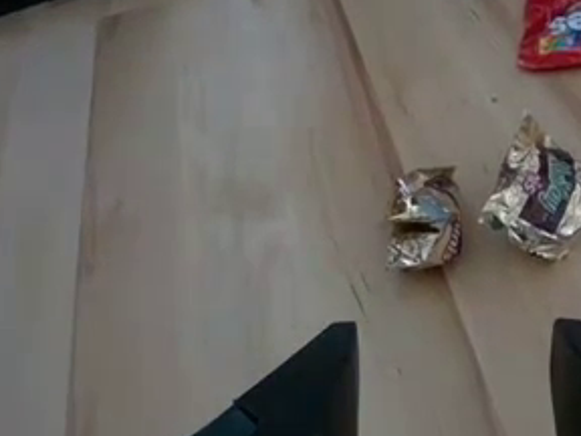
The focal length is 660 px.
Operator: Could you tell me how far apart the spot at [281, 114] and the spot at [178, 77] really are?
(a) 7.1 centimetres (b) 12.2 centimetres (c) 4.1 centimetres
Robot: (a)
Operator: How far does the spot at [152, 332] sit from the spot at [33, 49]?
(a) 49.0 centimetres (b) 23.2 centimetres
Robot: (b)
Operator: So how far away from us is the spot at [33, 49] in this picture?
(a) 40.4 centimetres (b) 22.8 centimetres
Robot: (a)
Operator: The spot at [511, 323] — depth?
(a) 32.9 centimetres (b) 53.3 centimetres (c) 20.3 centimetres
Robot: (c)
Operator: Distance from camera: which is greater, the spot at [178, 77] or the spot at [327, 249]?
(a) the spot at [327, 249] (b) the spot at [178, 77]
Robot: (b)
Operator: Tell me the distance between the spot at [469, 364] and the spot at [511, 323]. I need it in centimeters.
Robot: 2.0 centimetres
Operator: Find the depth of the spot at [469, 364].
(a) 19.9 centimetres (b) 11.0 centimetres (c) 6.1 centimetres (d) 35.9 centimetres
Robot: (a)
Operator: Is the spot at [152, 332] at less than 34 centimetres from the camera?
(a) No (b) Yes
Robot: (b)
